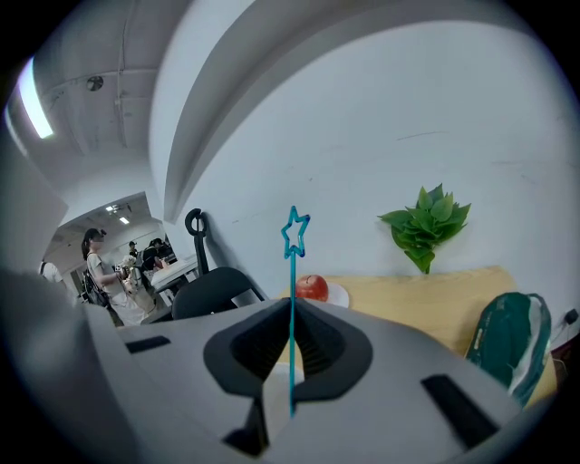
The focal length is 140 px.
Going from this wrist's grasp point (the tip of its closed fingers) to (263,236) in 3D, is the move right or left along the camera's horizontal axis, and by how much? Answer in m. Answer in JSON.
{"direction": "left", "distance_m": 0.116}

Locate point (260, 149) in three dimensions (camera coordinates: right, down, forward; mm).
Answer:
(-106, -273, 416)

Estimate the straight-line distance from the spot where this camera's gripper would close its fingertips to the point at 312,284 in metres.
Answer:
0.212

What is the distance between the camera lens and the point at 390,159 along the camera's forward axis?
23.4 cm

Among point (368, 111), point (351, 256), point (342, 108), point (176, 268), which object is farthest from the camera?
point (176, 268)

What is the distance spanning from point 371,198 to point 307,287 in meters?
0.253

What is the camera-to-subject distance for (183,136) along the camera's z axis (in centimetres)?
50.0

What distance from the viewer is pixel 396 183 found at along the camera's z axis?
0.800 feet

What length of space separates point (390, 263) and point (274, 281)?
51.8 cm

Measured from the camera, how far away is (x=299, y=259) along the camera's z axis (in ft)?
1.619

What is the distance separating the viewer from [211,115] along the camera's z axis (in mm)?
461

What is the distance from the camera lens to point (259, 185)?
1.569ft

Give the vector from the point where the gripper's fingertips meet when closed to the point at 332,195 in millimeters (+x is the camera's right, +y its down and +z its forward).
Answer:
(110, -143, 234)

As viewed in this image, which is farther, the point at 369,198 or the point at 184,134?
the point at 184,134

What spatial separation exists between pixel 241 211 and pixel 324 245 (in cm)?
40.6

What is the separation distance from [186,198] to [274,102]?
1.226 metres

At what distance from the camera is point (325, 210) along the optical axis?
0.367 metres

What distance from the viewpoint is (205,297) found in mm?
590

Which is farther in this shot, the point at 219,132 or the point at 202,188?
the point at 202,188

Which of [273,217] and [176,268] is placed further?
[176,268]

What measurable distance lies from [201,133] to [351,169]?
2.490 ft

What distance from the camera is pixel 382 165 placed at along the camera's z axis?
24.7 cm

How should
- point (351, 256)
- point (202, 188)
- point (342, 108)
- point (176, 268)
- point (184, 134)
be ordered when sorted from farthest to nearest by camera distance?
point (176, 268), point (202, 188), point (184, 134), point (351, 256), point (342, 108)

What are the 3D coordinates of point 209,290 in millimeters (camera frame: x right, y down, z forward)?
(-429, 315, 618)

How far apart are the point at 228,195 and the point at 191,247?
1538mm

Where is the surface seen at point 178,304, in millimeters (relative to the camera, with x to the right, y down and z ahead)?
(-543, 360, 498)

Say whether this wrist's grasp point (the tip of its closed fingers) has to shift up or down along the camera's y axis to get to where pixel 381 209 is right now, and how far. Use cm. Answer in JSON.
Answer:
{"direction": "up", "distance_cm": 10.0}
